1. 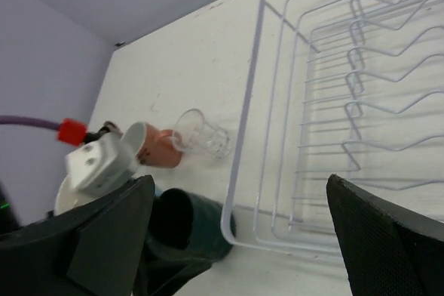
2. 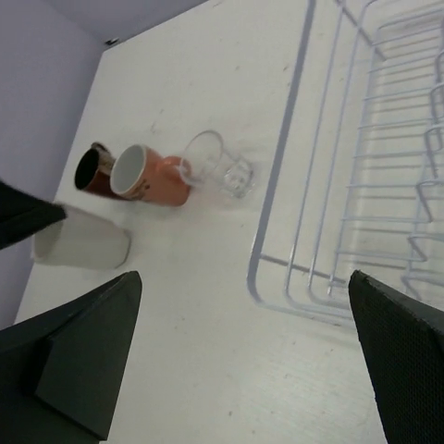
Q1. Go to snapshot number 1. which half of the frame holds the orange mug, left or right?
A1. left

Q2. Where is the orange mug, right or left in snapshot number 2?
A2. left

